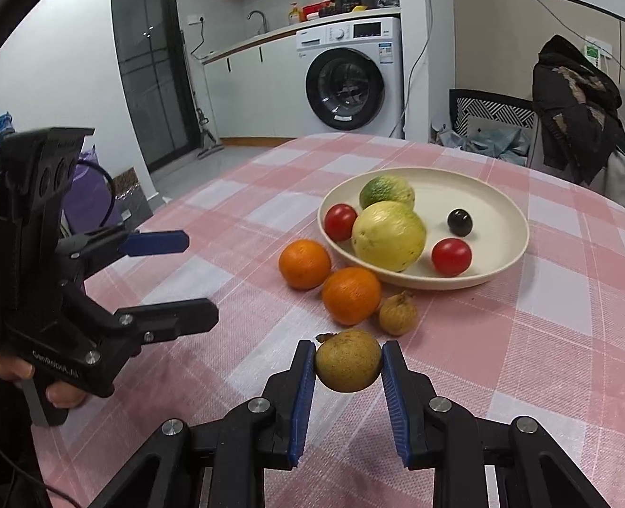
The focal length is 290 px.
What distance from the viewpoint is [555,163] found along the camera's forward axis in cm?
68.9

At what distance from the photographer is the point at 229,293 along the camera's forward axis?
246 millimetres

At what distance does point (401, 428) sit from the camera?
6.7 cm

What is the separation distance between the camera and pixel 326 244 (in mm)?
271

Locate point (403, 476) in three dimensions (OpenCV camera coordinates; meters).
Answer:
(0.042, 0.109, 0.106)

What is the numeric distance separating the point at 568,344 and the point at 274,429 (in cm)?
19.8

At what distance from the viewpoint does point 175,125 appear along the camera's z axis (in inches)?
82.23

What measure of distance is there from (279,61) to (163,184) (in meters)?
1.23

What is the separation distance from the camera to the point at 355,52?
1.14 metres

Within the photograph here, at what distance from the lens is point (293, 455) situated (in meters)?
0.06

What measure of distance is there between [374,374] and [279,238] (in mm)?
212

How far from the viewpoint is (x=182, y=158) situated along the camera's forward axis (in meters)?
2.24

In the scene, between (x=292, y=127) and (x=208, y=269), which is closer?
(x=208, y=269)

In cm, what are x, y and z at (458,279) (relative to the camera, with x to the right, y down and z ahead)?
(9.3, 1.5, 16.7)

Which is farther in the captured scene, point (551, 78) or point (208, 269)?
point (551, 78)

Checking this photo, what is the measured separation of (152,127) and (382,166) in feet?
7.54

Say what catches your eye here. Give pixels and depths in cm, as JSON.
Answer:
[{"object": "dark round fruit", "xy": [459, 223], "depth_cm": 22.7}, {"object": "small brown-yellow fruit", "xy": [348, 366], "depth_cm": 10.3}, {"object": "large pale yellow fruit", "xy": [388, 235], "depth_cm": 18.9}, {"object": "pink-checked bench", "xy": [569, 330], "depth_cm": 14.0}, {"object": "green-mottled fruit", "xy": [386, 193], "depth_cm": 24.8}]
